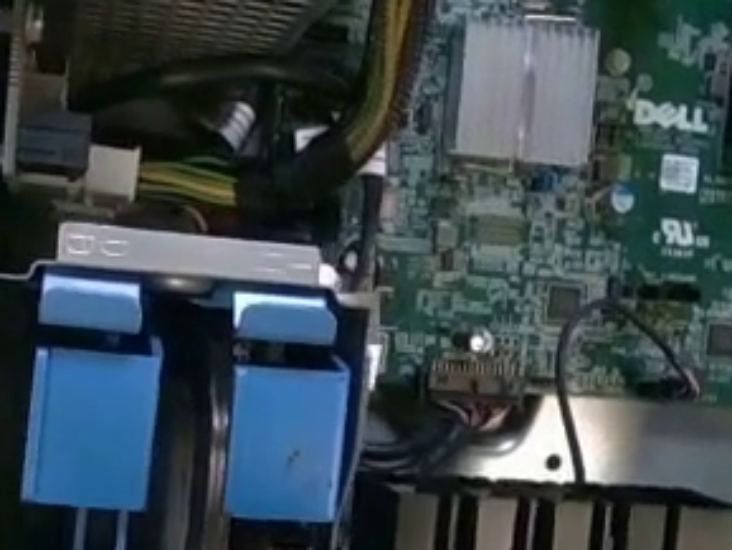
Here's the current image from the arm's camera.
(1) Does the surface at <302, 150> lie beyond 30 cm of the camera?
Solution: No
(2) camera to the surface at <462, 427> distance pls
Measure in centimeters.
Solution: 31.8
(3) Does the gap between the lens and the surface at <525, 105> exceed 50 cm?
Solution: No
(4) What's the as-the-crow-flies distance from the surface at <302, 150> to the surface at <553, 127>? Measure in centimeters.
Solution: 11.1
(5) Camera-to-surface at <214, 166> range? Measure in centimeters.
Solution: 23.9
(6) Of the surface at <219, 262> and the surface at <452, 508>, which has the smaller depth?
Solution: surface at <219, 262>
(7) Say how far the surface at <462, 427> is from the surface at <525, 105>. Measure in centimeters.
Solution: 10.2
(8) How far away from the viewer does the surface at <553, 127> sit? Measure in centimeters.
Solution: 32.7
